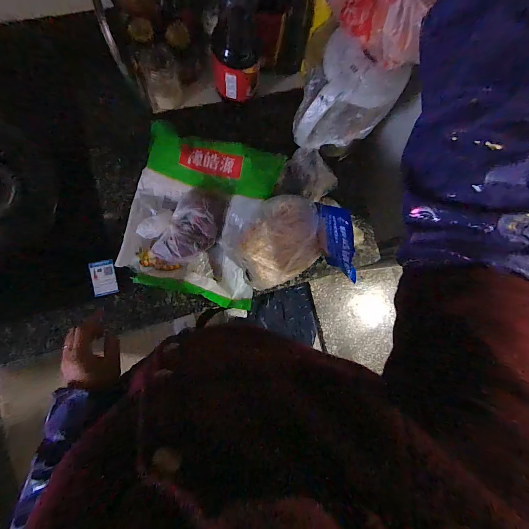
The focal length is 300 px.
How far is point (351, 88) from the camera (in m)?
0.433
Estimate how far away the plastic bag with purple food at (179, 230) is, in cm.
55.9
